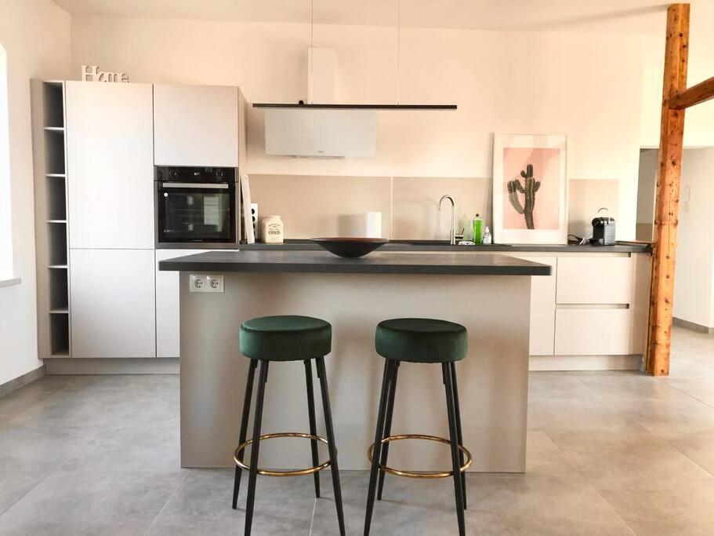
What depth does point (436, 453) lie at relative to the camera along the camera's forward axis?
265cm

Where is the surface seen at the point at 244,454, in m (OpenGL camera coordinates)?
(-0.51, -0.85, -2.52)

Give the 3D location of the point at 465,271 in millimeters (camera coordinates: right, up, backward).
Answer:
(475, -17, -2408)

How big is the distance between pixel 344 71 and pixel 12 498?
12.9 feet

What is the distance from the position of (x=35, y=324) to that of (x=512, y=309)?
3479 millimetres

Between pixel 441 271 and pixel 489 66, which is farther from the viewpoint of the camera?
pixel 489 66

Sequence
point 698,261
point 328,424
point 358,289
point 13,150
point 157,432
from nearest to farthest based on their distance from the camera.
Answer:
point 328,424, point 358,289, point 157,432, point 13,150, point 698,261

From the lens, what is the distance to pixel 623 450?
2.94m

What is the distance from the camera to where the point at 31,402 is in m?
3.59

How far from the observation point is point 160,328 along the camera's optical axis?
4.27 meters

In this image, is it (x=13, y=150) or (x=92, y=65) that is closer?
(x=13, y=150)

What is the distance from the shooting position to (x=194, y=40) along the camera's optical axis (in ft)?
15.6

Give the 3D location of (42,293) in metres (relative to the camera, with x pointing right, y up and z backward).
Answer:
(-2.38, -0.19, -4.18)

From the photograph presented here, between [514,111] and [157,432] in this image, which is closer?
[157,432]

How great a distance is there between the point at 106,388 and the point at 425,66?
12.1ft

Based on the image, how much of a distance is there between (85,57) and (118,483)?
3728 mm

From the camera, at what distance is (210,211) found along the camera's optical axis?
427 cm

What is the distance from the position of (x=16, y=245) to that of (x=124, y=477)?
218 cm

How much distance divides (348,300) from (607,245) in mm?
2927

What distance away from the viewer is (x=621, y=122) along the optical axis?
16.4 ft

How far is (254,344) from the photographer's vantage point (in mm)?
2102

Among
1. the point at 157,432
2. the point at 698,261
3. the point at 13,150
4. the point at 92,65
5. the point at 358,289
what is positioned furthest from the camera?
the point at 698,261

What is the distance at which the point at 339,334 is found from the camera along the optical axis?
8.63ft
